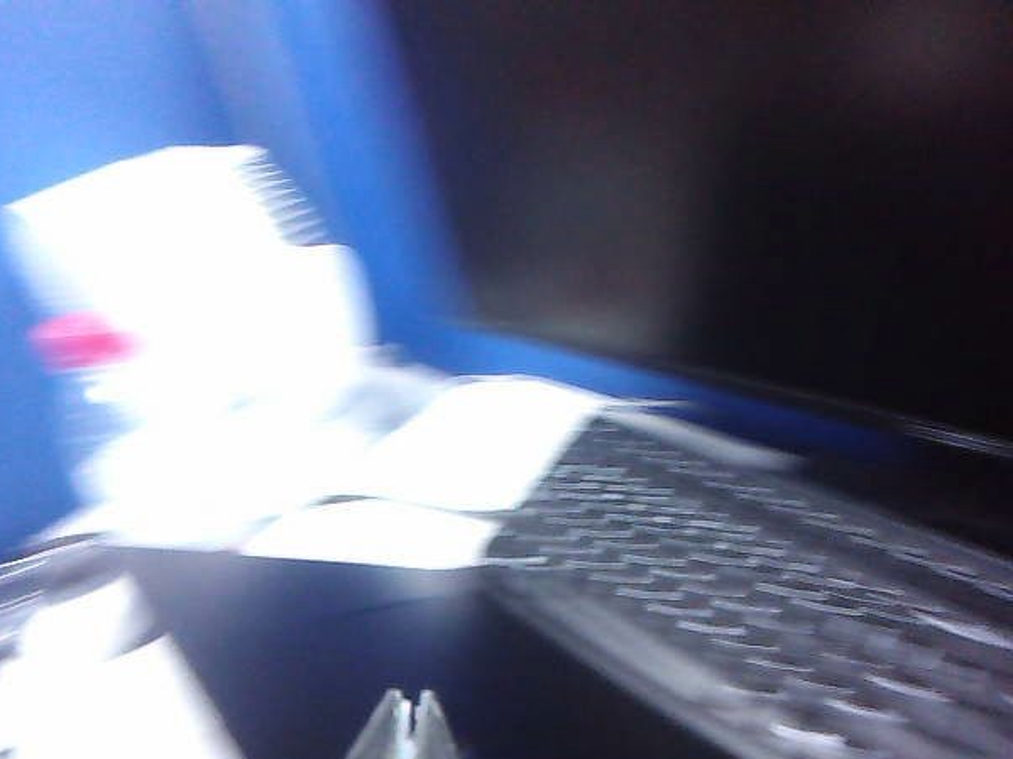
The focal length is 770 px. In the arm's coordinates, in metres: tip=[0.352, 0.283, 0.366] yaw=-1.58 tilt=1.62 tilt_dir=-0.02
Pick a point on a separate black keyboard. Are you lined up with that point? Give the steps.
Separate black keyboard: at (822, 634)
Spot straight below the gripper: below the image
Gap right in the image ≈ 0.135 m
Gap up in the image ≈ 0.219 m
Image right, in the arm's axes = (cos(yaw), sin(yaw)) = (cos(-1.58), sin(-1.58)) = (-0.009, -1.000)
Image up, in the arm's axes = (-sin(yaw), cos(yaw)) = (1.000, -0.009)
Move = gap right · image right + gap up · image up = 0.135 · (-0.009, -1.000) + 0.219 · (1.000, -0.009) = (0.218, -0.137) m
Target = tip + move = (0.352, 0.283) + (0.218, -0.137) = (0.570, 0.146) m
Length of the move = √(0.218² + (-0.137)²) = 0.257 m
Lined up (within 0.02 m)? 0.257 ≥ 0.02, so no
